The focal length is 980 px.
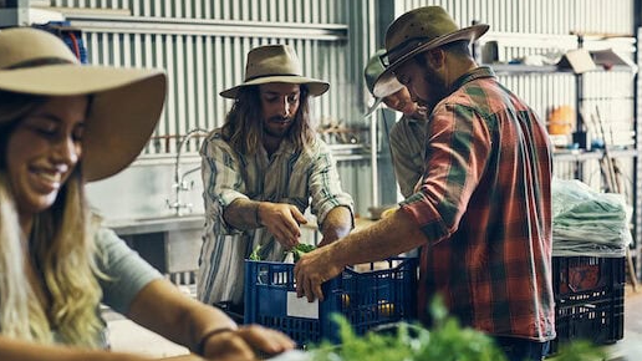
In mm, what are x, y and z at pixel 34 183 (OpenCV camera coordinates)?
(-540, 6, 1822)

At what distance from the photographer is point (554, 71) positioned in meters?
8.94

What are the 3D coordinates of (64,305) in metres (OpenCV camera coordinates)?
(-0.51, 0.25, 1.90)

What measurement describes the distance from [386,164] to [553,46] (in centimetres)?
247

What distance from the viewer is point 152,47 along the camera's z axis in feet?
21.8

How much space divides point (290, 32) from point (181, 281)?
2084 mm

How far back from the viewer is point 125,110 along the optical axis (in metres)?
2.10

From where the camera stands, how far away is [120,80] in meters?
1.78

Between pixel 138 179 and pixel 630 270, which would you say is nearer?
pixel 138 179

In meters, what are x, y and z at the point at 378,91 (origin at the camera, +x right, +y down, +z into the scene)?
(0.24, -0.37, 4.10)

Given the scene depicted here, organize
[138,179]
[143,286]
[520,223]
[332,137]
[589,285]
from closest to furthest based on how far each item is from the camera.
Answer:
[143,286] → [520,223] → [589,285] → [138,179] → [332,137]

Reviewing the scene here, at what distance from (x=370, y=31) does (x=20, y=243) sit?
6212mm

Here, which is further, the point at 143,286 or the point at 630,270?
the point at 630,270

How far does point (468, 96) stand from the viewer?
118 inches

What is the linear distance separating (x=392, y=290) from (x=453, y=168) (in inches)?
20.5

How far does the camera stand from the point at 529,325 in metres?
2.99

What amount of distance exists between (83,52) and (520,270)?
3434 millimetres

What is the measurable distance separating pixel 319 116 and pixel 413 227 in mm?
4892

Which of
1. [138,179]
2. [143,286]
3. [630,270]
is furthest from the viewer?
[630,270]

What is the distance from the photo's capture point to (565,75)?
9739 mm

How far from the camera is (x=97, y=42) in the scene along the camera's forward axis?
636cm

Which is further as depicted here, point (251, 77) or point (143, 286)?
point (251, 77)

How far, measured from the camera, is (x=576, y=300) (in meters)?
3.82
